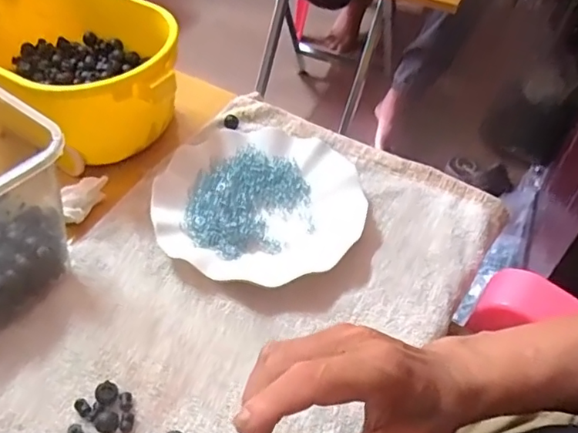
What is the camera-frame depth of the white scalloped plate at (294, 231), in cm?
48.9
